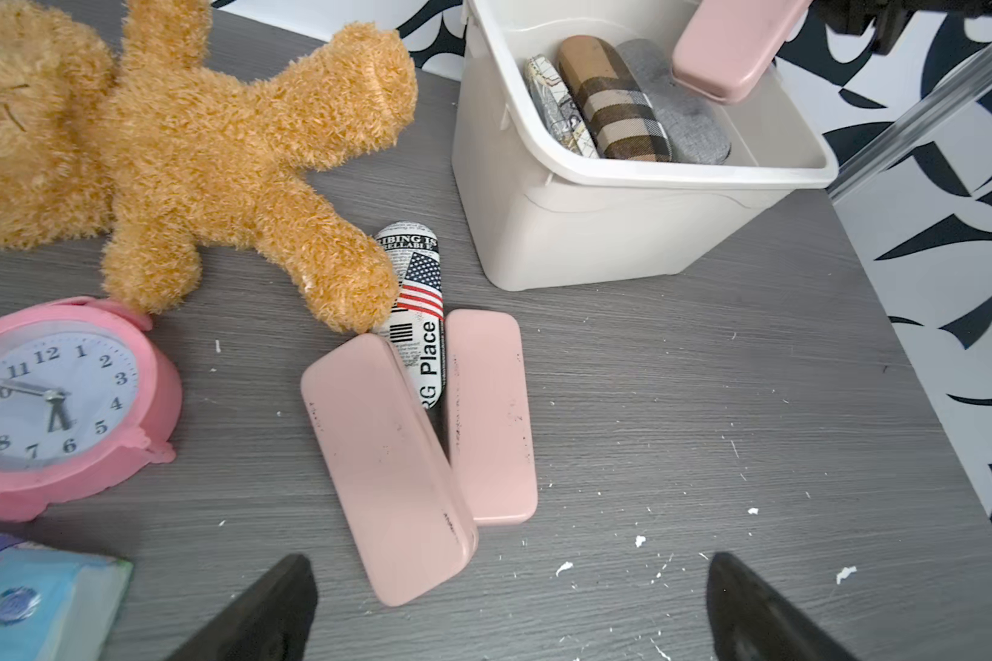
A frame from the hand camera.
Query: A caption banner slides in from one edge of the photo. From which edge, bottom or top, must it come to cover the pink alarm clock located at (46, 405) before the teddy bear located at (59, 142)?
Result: bottom
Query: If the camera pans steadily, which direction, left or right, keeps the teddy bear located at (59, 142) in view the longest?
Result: left
